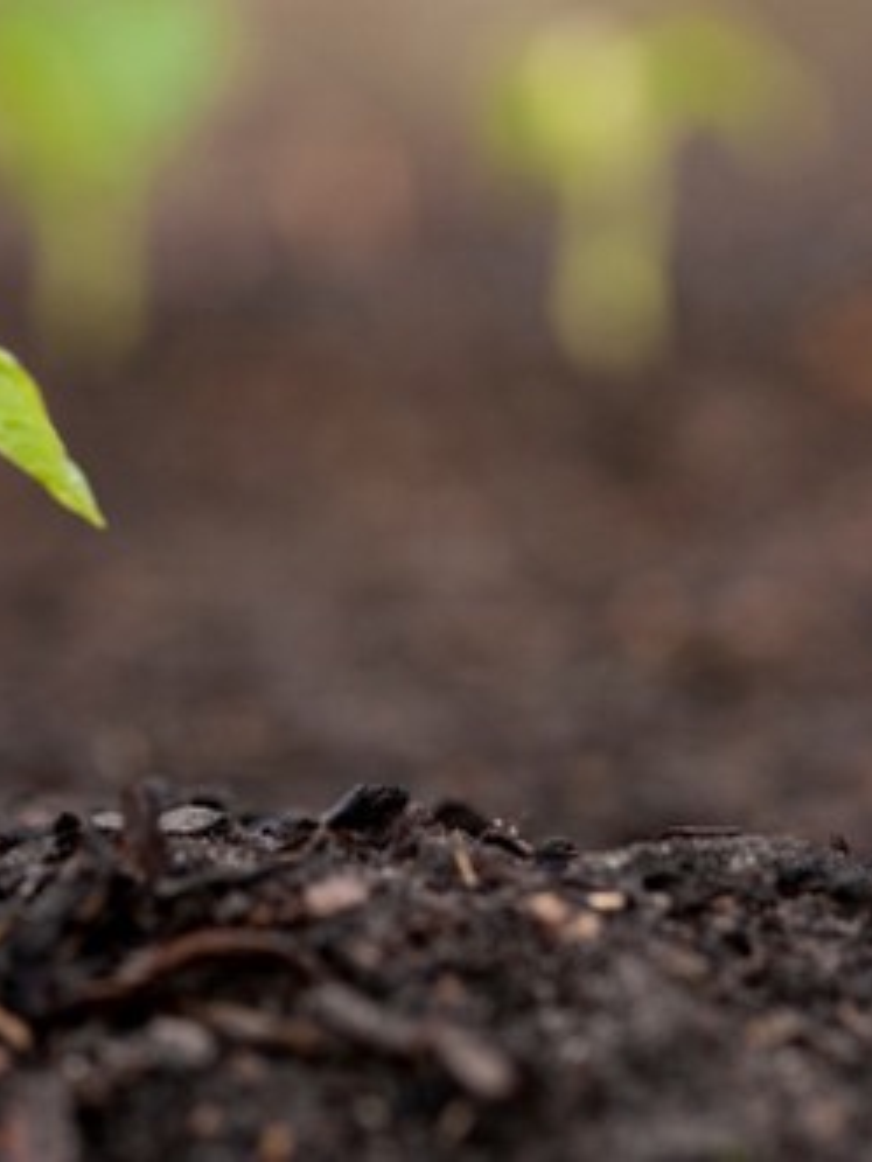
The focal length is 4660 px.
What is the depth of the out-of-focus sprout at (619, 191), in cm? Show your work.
Edges: (638, 20), (638, 369)
Physical size ≈ 10.2 cm
Size in the image = 369 − 20 = 349 px
Depth = focal length × physical size ÷ size in the image = 4660 × 10.2 ÷ 349 = 136.2 cm
